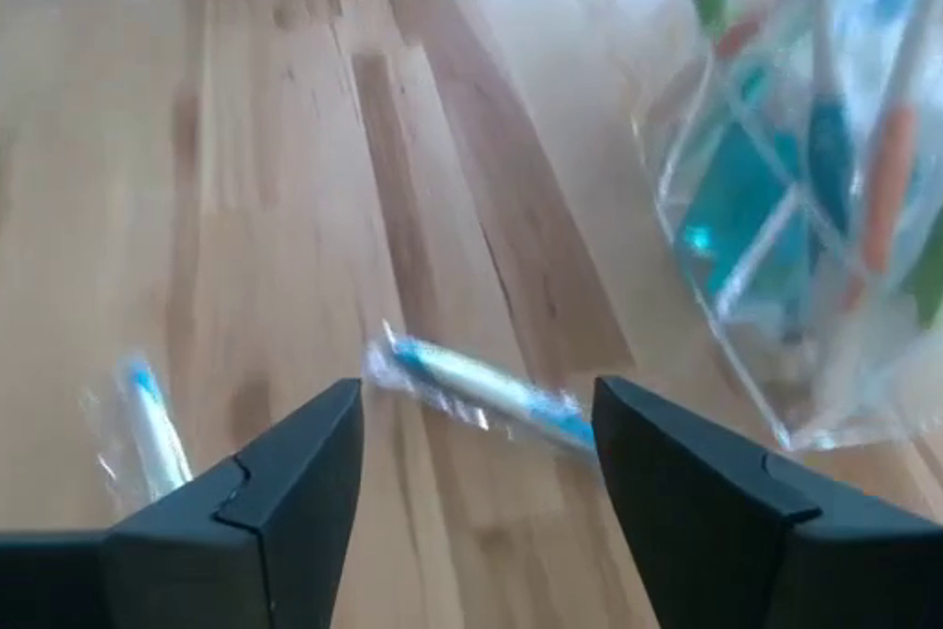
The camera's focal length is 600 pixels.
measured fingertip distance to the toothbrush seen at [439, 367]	12.7 centimetres
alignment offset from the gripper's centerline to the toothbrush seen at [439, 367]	left by 0.8 centimetres, down by 5.3 centimetres
